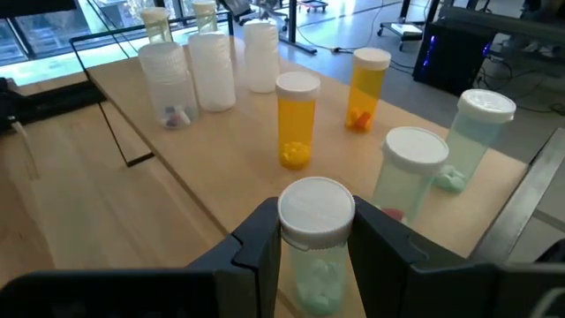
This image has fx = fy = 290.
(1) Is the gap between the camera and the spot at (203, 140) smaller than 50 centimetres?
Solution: Yes.
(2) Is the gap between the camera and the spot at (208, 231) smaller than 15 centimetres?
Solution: No.
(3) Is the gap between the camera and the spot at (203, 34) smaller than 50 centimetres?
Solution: Yes.
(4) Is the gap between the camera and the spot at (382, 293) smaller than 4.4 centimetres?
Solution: No.
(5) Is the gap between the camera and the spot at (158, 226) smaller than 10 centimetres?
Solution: No.
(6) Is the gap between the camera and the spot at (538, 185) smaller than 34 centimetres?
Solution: Yes.
